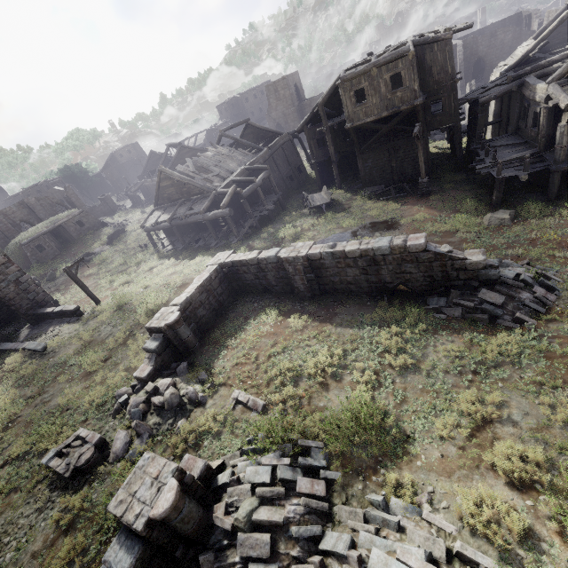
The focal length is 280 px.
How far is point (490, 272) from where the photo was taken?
33.0 feet

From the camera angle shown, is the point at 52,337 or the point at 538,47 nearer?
the point at 52,337

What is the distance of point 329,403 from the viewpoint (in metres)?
8.92

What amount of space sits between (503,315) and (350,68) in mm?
20171

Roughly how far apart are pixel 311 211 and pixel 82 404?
64.0 feet

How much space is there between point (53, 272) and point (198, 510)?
31.6 metres

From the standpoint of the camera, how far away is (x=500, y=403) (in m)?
7.25

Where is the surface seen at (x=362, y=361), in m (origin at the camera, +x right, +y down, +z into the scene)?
(2.72, 2.69, 9.83)

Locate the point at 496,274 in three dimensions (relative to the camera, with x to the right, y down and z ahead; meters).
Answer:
(7.51, -0.33, 10.03)

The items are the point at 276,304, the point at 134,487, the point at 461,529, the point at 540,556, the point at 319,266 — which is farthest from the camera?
the point at 276,304

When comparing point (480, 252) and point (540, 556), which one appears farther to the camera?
point (480, 252)

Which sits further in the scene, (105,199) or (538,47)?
(105,199)

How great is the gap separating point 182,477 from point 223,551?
1784mm

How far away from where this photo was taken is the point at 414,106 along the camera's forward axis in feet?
62.8

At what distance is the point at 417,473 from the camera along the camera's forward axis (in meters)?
6.57

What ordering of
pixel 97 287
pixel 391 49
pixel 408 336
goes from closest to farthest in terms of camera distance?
pixel 408 336 < pixel 391 49 < pixel 97 287

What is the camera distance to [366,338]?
10680 millimetres

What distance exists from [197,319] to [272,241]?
913cm

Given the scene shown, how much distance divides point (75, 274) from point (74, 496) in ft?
50.1

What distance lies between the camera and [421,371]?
352 inches

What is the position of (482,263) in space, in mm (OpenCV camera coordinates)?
(6963, -732, 9969)

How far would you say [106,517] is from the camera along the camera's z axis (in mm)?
7926

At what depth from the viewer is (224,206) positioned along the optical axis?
21500 millimetres
